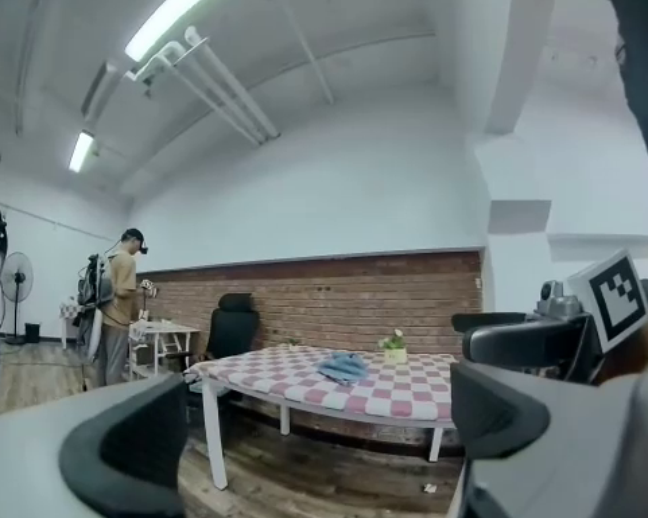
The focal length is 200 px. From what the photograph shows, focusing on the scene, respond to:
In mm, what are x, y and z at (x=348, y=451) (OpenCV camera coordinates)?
(179, 1412, 1122)

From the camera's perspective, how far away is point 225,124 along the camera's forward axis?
6.894 feet

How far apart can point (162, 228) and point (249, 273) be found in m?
1.886

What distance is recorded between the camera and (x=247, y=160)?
2075mm

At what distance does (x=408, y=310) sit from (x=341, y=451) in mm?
1165

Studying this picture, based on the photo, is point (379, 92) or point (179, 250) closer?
point (379, 92)

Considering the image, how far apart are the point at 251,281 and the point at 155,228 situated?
2204 millimetres

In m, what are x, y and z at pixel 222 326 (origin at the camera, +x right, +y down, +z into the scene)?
(-0.884, 0.583, 1.603)

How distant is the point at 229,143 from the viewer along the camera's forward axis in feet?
7.619

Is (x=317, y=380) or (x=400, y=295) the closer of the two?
(x=317, y=380)

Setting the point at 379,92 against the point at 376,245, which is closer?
the point at 376,245

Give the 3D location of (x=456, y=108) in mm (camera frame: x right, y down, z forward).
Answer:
(1142, -1333, 1360)

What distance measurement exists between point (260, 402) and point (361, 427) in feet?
3.013

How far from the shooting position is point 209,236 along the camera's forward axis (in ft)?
6.569

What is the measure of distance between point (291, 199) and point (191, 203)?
154.5 cm

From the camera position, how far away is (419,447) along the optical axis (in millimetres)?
1019

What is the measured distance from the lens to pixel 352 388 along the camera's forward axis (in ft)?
2.176

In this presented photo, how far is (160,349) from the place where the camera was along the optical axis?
156.3cm

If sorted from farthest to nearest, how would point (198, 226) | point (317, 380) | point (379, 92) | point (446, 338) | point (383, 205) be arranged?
1. point (198, 226)
2. point (379, 92)
3. point (383, 205)
4. point (446, 338)
5. point (317, 380)

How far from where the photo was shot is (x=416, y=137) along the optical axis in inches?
55.97

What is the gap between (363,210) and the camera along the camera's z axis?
4.704ft

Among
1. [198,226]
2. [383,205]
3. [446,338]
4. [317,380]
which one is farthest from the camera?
[198,226]

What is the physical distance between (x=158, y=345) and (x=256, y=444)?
1325mm
